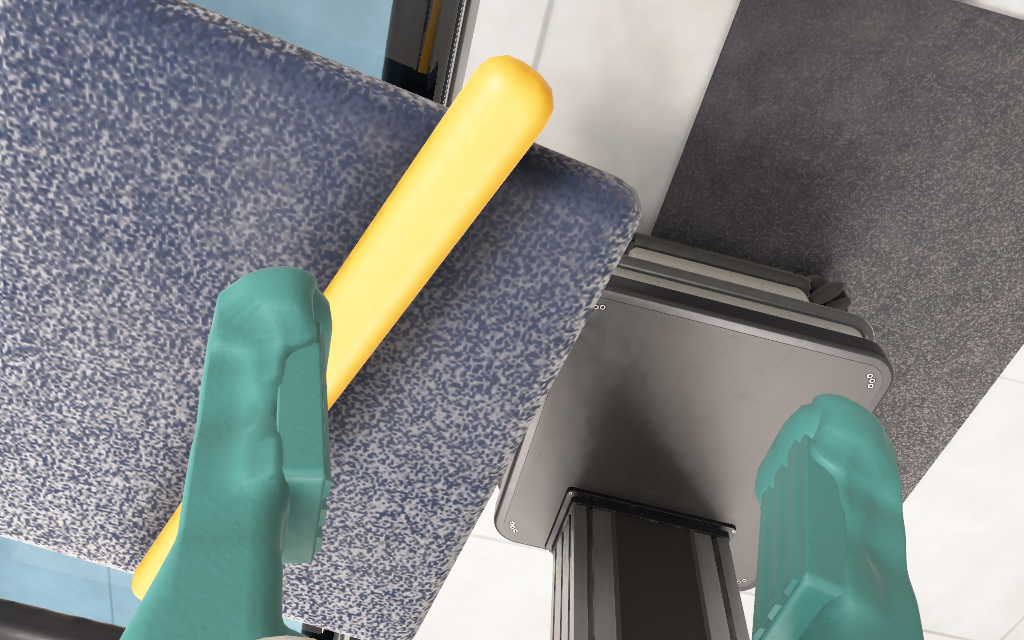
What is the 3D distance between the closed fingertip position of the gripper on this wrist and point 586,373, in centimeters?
78.7

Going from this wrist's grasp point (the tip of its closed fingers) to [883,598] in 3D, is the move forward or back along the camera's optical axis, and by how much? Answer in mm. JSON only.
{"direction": "back", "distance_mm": 34}

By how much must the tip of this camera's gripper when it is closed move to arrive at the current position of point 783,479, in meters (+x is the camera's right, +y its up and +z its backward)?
(0.034, -0.014, 0.009)

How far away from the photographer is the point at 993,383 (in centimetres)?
116.5

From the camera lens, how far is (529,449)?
0.974 m

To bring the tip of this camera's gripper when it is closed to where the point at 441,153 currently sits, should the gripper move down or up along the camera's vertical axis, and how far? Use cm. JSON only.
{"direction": "up", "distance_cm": 5.9}

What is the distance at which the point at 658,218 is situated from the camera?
1048 millimetres

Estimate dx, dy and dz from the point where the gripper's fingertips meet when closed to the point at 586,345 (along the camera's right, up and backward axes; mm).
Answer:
(81, -20, -759)

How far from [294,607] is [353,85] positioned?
0.262 meters

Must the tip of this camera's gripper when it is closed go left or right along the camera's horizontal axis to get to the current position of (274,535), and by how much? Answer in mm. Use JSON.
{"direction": "left", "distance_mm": 32}

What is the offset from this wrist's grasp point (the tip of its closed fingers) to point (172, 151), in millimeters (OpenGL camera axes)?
(-118, 66, -122)

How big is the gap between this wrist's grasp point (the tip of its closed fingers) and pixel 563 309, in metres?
0.147

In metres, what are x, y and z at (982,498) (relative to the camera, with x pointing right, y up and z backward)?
(0.824, -0.313, -1.303)

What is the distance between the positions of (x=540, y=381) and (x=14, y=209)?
19.6 centimetres

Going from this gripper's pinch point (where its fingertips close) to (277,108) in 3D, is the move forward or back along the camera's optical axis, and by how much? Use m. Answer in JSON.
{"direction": "forward", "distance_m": 0.112}

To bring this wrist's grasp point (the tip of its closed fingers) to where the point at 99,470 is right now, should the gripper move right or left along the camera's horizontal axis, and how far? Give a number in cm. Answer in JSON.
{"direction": "left", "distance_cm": 18.8}

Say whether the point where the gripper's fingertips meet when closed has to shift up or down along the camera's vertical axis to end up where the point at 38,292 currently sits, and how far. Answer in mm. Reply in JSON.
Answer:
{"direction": "up", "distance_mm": 21}

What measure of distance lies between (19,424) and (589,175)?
0.851 ft

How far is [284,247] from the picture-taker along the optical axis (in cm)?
26.1

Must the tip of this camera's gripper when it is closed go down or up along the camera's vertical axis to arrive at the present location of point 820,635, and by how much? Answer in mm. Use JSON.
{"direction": "down", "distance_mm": 27}
